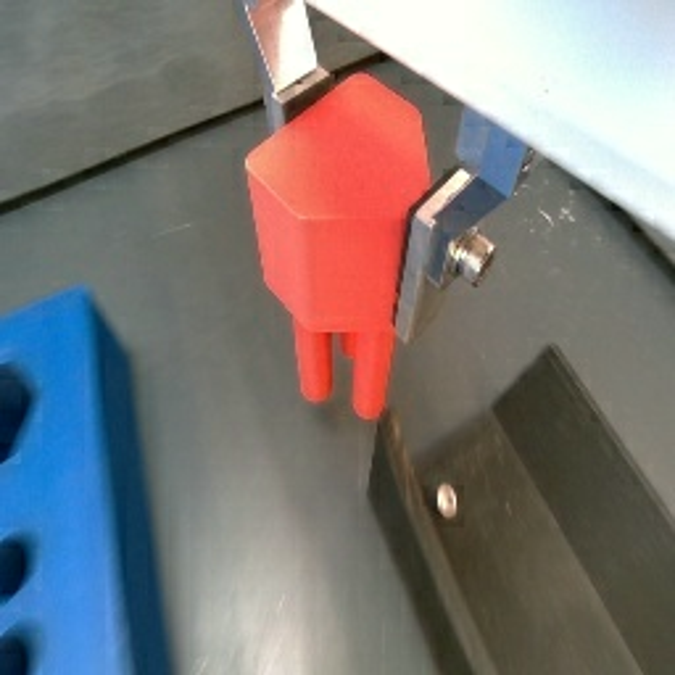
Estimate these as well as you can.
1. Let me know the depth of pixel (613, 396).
23.3cm
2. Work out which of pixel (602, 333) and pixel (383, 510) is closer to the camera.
pixel (383, 510)
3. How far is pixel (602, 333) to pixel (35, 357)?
31.0cm
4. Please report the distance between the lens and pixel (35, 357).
19.2cm
